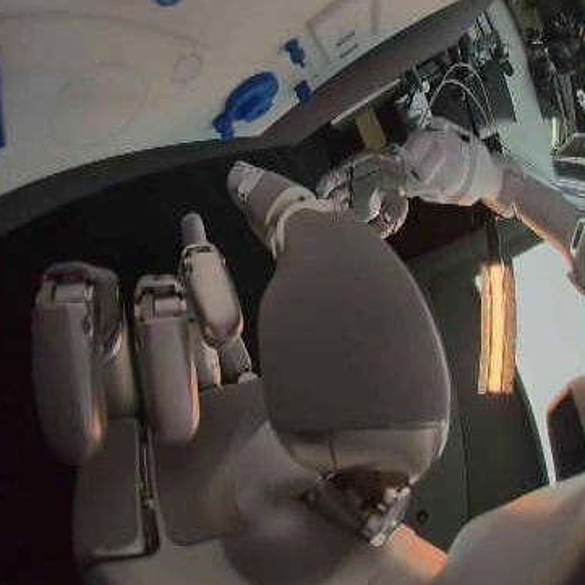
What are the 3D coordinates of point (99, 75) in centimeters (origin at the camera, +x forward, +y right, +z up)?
(5.9, -9.7, 8.7)

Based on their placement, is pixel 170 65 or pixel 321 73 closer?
pixel 170 65

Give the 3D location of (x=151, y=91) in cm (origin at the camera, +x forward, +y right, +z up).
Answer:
(10.0, -9.2, 10.7)

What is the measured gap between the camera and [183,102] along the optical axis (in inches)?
5.39

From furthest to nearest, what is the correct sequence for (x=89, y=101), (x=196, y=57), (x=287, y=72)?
(x=287, y=72) → (x=196, y=57) → (x=89, y=101)

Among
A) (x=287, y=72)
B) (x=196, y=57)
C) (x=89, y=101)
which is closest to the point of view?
(x=89, y=101)

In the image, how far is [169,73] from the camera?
0.317ft

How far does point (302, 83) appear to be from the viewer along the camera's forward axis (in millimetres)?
235

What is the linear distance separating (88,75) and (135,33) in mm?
30

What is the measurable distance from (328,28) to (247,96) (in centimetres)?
9.3

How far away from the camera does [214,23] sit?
80mm

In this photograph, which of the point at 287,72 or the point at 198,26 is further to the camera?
the point at 287,72

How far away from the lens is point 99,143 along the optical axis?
0.339 feet

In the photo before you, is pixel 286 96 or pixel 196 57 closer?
pixel 196 57

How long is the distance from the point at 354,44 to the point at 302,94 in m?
0.09

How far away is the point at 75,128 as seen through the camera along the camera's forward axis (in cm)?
7.4

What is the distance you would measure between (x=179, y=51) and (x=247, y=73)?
0.280 feet

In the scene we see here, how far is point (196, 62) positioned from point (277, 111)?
0.22 meters

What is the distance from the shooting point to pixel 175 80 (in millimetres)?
106

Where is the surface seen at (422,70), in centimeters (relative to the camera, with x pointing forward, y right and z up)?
(85.7, 77.7, 93.8)

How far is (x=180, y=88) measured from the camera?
0.387 ft

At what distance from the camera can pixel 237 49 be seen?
115 mm
